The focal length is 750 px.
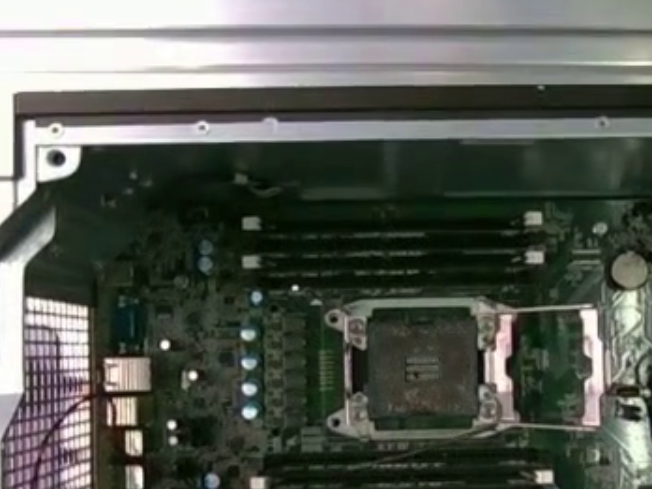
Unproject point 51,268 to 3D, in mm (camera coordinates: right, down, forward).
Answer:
(-107, 10, 306)

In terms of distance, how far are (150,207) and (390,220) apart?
5.04 inches

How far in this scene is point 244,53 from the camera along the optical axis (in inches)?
17.67

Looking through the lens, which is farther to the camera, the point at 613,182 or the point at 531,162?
the point at 613,182

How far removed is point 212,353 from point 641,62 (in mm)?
295

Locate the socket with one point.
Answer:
[418, 364]

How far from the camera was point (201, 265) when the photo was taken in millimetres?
405

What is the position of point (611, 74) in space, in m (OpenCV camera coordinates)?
(0.166, -0.099, 0.429)

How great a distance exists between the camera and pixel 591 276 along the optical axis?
394 mm

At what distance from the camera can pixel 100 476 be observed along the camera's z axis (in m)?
0.370

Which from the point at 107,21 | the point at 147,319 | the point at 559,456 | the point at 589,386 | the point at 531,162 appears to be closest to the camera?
the point at 531,162

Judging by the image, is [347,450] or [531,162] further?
[347,450]

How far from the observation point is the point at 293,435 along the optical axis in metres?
0.395

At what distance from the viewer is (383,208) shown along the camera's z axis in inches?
15.96

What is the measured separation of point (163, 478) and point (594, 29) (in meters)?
0.350

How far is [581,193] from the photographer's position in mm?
392

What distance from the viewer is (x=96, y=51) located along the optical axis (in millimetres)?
456

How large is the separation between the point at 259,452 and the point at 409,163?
0.597ft
